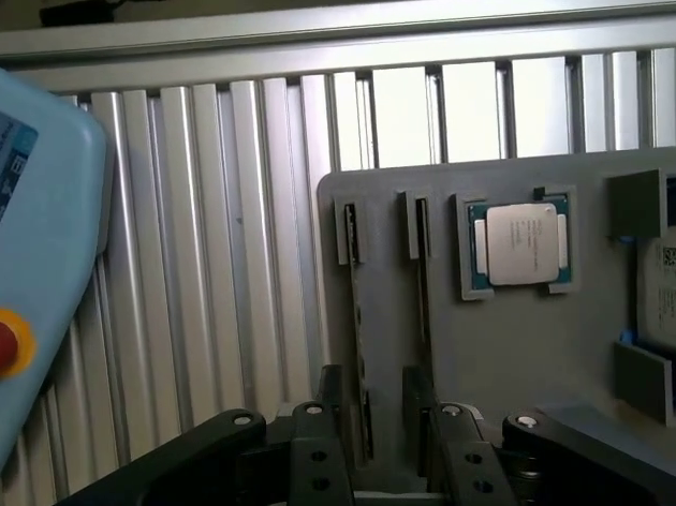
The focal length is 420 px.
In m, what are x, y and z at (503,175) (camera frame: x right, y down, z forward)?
(0.093, -0.044, 0.236)

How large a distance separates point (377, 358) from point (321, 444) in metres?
0.155

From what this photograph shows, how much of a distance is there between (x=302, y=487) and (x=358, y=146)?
20.0 centimetres

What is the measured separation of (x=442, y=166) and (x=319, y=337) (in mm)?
121

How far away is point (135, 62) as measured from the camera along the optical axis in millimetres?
244

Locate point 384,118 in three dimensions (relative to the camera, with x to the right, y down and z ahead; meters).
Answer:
(0.027, -0.077, 0.243)

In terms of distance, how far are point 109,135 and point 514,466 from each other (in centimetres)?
25.7

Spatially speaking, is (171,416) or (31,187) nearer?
(31,187)

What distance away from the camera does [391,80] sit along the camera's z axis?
242mm

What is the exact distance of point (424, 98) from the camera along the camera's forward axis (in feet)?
0.796

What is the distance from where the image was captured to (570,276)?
0.226 m

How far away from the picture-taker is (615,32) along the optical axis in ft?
0.786

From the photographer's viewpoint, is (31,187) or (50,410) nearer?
(31,187)

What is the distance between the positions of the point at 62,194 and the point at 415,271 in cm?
18.8

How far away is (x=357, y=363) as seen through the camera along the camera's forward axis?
0.764 ft

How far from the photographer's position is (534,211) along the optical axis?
0.727ft

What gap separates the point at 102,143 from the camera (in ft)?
0.703

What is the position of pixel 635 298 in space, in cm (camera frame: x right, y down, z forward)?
(16.9, 2.6, 23.7)

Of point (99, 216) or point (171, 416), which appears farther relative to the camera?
point (171, 416)

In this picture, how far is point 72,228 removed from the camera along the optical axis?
21.0 cm

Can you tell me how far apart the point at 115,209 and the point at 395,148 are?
6.58 inches
